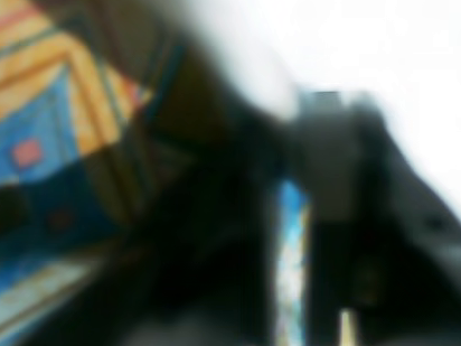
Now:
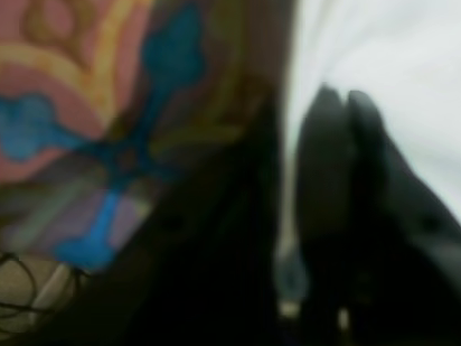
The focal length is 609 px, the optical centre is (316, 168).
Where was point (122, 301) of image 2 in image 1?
on the gripper
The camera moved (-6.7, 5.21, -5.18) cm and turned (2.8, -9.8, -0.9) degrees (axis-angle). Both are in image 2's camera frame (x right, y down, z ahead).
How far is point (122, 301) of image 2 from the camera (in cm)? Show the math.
Same point in image 1: it moves with the camera, so can't triangulate
Estimated depth ≈ 7.2 cm
